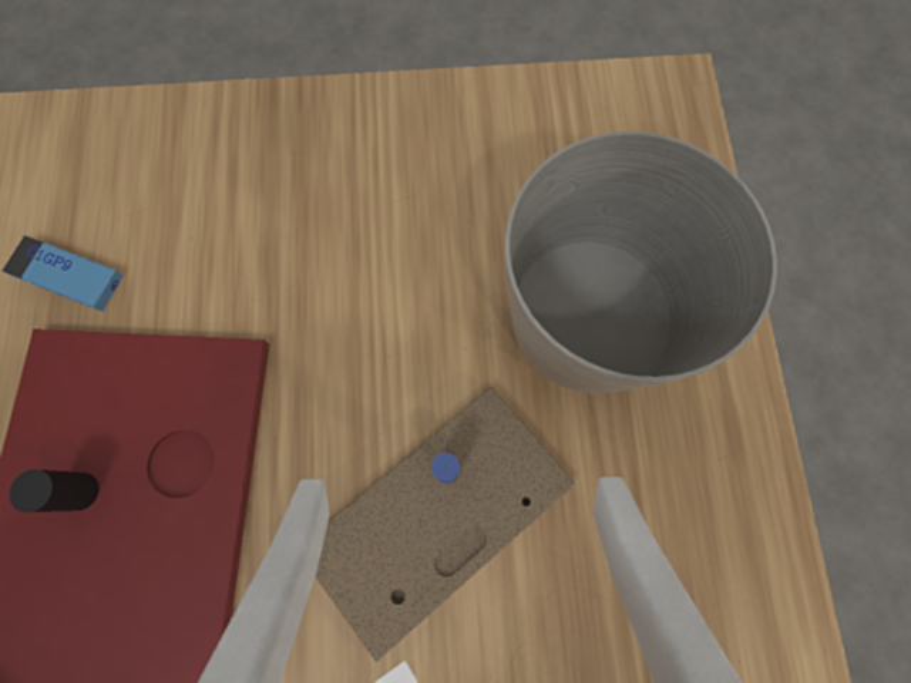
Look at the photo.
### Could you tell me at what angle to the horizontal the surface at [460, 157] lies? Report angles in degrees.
Approx. 0°

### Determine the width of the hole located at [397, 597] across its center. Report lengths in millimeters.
Approx. 7 millimeters

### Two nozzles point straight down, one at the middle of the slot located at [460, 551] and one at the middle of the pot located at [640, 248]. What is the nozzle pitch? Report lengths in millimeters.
Approx. 144 millimeters

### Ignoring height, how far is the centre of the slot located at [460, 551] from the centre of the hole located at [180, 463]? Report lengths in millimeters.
Approx. 149 millimeters

